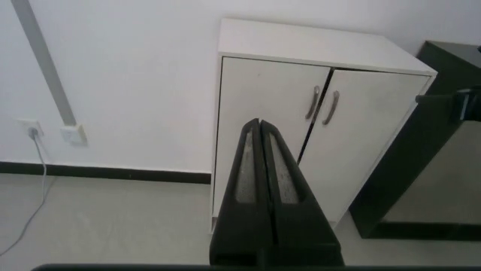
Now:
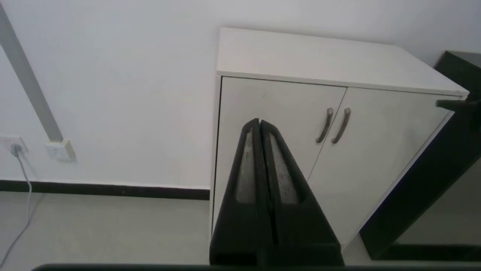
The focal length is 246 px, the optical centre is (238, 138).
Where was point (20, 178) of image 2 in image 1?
[36, 161]
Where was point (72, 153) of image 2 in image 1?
[84, 137]
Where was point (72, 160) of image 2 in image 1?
[84, 143]
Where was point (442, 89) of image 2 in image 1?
[414, 70]
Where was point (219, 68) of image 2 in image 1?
[220, 50]
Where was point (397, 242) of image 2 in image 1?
[384, 219]
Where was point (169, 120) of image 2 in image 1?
[174, 106]
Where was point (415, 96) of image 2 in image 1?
[391, 76]
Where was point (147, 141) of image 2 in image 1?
[154, 126]
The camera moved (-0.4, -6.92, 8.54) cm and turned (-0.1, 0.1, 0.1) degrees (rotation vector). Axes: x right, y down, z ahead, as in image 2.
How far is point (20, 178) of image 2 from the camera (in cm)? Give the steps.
In image 1: (36, 161)
Lens distortion: small
Without the rotation = (36, 161) rotated by (0.1, -0.1, -0.1) degrees = (35, 161)
Shift in y = 161 - 178 = -17 px
Pixels from centre = 161 - 138 = 23 px
Depth = (focal length * move down - pixels from centre * move ahead) / shift = (246 * (-6.92) - 23 * 8.54) / (-17) = (-1702.32 - 196.42) / (-17) = -1898.74 / (-17) = 111.7 cm
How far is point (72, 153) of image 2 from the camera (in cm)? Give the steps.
In image 1: (84, 137)
Lens distortion: small
Without the rotation = (84, 137) rotated by (0.1, -0.1, -0.1) degrees = (83, 137)
Shift in y = 137 - 153 = -16 px
Pixels from centre = 137 - 138 = -1 px
Depth = (focal length * move down - pixels from centre * move ahead) / shift = (246 * (-6.92) - (-1) * 8.54) / (-16) = (-1702.32 - (-8.54)) / (-16) = -1693.78 / (-16) = 105.9 cm
